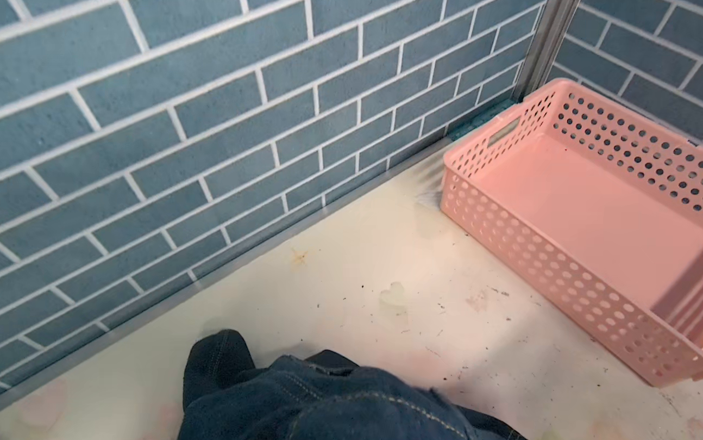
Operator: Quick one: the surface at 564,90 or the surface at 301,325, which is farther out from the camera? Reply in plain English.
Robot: Of the surface at 301,325 and the surface at 564,90, the one sitting further away is the surface at 564,90.
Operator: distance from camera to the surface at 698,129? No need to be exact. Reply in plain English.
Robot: From the viewpoint of this photo, the surface at 698,129 is 553 millimetres away.
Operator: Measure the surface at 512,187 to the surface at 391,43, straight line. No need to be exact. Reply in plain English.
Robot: The surface at 512,187 and the surface at 391,43 are 268 millimetres apart.
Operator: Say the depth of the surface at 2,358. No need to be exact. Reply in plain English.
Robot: As far as I can tell, the surface at 2,358 is 374 millimetres from the camera.
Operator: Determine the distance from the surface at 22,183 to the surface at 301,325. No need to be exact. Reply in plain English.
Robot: The 3D distance between the surface at 22,183 and the surface at 301,325 comes to 297 millimetres.
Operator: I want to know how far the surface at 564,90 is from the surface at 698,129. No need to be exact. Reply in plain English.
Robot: The straight-line distance between the surface at 564,90 and the surface at 698,129 is 178 millimetres.
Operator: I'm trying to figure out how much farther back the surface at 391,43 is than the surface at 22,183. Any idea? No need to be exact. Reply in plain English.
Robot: The surface at 391,43 is farther from the camera than the surface at 22,183 by 166 millimetres.
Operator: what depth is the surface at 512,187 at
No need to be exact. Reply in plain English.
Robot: The camera's distance to the surface at 512,187 comes out to 570 millimetres.
